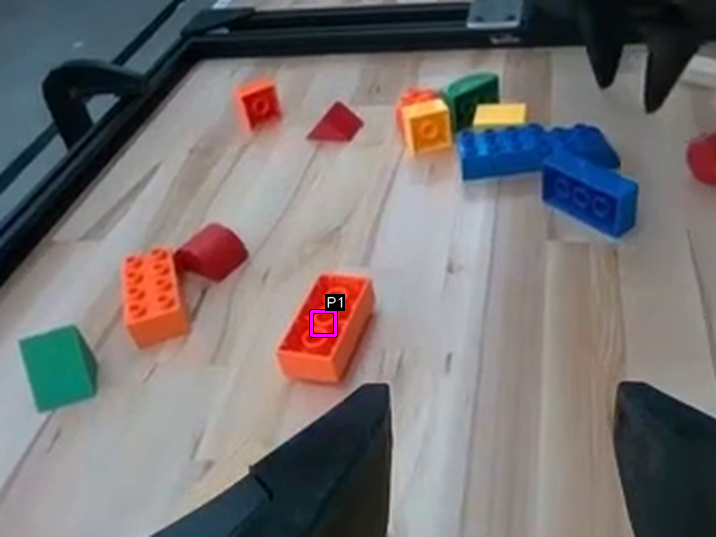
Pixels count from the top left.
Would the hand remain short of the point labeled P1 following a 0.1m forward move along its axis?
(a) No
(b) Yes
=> b
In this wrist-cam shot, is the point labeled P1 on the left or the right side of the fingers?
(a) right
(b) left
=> b
